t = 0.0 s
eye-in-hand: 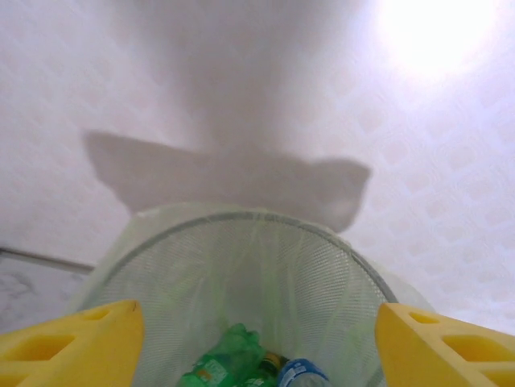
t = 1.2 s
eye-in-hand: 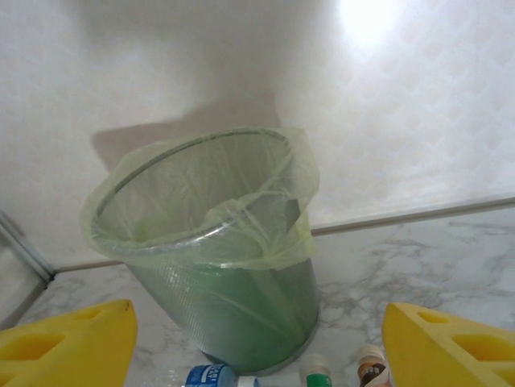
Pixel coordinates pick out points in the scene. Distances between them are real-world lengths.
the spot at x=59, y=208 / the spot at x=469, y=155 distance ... 33.8 inches
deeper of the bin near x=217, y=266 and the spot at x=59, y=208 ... the spot at x=59, y=208
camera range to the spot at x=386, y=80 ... 19.5 inches
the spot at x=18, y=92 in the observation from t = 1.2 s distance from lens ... 22.4 inches
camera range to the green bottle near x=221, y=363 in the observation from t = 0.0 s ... 15.2 inches
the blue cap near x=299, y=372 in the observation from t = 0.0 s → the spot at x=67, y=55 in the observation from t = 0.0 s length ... 17.7 inches
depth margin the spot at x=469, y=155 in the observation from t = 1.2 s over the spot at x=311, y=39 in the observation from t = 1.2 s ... 3.2 inches
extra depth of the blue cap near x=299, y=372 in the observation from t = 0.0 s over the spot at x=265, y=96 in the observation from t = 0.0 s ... 2.1 inches
